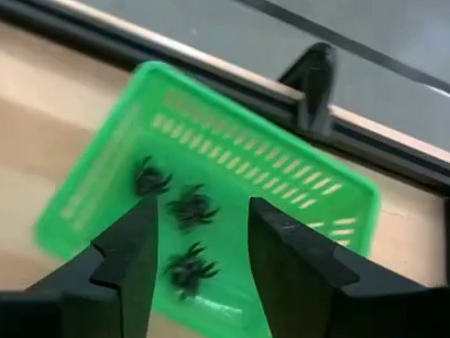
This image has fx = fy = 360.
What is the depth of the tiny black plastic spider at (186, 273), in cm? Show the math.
Actual span ≈ 2.4 cm
Edge pixels: (172, 282), (206, 263)
Span in the image = √((206 − 172)² + (282 − 263)²) = 39 px
Depth = focal length × actual span / span in the image = 360 × 2.4 / 39 = 22.2 cm
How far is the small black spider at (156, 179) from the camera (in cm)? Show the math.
Actual span ≈ 2.2 cm
Edge pixels: (135, 173), (169, 184)
Span in the image = √((169 − 135)² + (184 − 173)²) = 36 px
Depth = focal length × actual span / span in the image = 360 × 2.2 / 36 = 22.0 cm
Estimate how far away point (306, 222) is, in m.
0.236
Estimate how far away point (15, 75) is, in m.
0.236
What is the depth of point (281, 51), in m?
1.413
